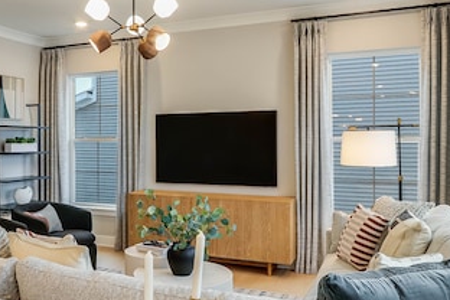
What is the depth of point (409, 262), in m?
1.97
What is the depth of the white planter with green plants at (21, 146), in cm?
560.4
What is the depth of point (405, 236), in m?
2.60
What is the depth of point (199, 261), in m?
1.09
